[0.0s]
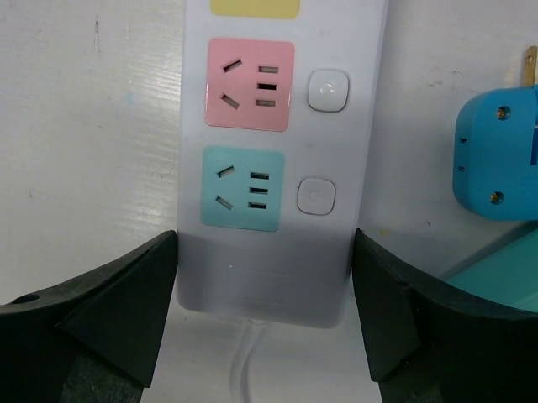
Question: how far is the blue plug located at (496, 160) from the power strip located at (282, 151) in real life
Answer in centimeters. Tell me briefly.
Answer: I get 9.1 centimeters.

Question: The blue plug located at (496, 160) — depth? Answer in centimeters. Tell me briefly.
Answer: 13.7 centimeters or so.

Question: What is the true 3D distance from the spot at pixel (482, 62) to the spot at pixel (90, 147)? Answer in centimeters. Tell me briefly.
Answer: I get 19.0 centimeters.

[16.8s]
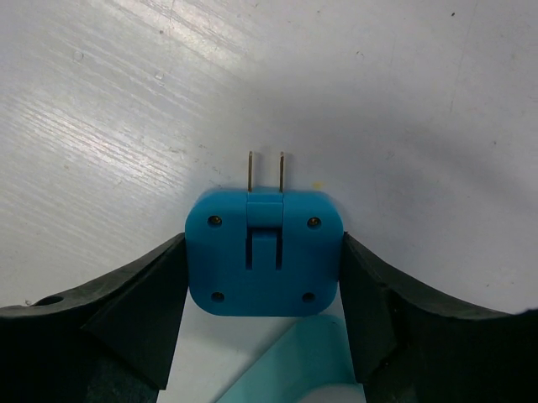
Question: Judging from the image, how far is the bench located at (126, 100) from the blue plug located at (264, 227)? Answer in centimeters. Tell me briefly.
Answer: It's about 7.3 centimeters.

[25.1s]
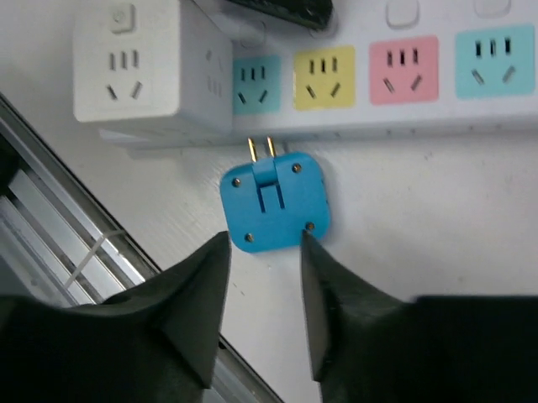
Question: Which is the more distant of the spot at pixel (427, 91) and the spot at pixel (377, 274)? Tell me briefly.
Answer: The spot at pixel (377, 274) is deeper.

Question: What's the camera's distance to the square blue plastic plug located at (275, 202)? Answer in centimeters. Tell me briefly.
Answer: Somewhere near 20.1 centimeters.

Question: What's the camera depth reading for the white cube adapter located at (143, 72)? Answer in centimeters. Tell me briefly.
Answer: Close to 14.8 centimeters.

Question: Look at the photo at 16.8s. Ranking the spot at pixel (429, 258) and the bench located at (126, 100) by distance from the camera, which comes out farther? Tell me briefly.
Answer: The spot at pixel (429, 258) is the farther one.

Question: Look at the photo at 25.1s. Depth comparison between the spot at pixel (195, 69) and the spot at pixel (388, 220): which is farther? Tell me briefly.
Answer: The spot at pixel (388, 220) is further.

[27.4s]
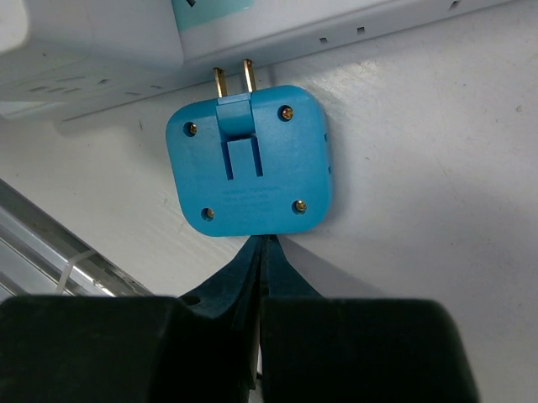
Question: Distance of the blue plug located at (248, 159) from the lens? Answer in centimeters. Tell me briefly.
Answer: About 12.7 centimeters from the camera.

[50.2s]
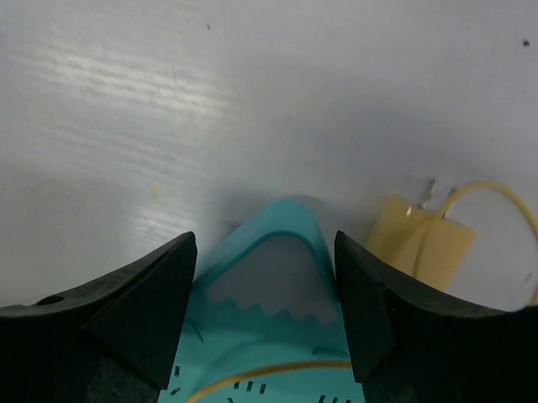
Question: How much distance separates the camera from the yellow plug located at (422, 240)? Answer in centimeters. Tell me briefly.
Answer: Approximately 17.8 centimeters.

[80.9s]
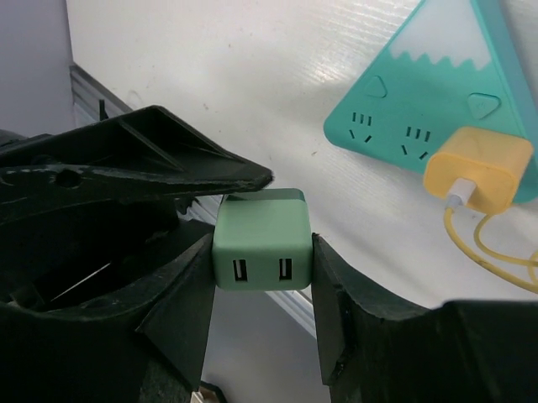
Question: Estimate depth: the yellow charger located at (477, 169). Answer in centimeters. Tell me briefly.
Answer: The depth is 16.2 centimeters.

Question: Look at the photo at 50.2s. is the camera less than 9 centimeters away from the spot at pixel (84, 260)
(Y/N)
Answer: N

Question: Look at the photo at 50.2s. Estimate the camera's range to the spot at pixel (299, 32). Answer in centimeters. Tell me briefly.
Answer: 15.3 centimeters, roughly.

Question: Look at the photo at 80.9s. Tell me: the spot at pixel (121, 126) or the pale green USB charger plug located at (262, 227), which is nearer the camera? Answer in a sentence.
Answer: The pale green USB charger plug located at (262, 227) is nearer the lens.

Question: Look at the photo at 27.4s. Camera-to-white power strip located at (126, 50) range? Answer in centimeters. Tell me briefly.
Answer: Depth: 9.5 centimeters.

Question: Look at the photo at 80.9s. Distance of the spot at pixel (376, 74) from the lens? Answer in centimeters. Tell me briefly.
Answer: It's 21.4 centimeters away.

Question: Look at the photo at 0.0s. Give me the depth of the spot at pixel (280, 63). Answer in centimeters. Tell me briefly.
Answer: About 12.1 centimeters from the camera.

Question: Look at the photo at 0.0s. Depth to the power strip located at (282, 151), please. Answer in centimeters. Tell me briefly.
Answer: Around 12.7 centimeters.

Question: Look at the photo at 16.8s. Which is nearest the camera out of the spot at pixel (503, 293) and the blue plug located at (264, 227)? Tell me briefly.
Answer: Looks like the blue plug located at (264, 227).

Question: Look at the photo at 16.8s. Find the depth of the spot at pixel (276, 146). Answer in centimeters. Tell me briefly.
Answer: Approximately 13.5 centimeters.

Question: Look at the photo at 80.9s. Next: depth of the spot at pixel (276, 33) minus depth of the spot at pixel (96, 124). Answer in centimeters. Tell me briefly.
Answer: Approximately 15.1 centimeters.

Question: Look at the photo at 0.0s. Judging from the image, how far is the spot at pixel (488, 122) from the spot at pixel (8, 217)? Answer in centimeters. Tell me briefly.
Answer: Roughly 24.3 centimeters in a straight line.

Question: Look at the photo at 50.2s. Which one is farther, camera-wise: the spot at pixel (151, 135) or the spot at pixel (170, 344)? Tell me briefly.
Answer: The spot at pixel (151, 135) is deeper.

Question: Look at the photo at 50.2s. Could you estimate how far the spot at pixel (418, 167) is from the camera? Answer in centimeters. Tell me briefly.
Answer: Depth: 17.1 centimeters.

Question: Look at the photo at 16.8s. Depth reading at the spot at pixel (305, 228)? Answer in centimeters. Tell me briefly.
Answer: Around 13.1 centimeters.

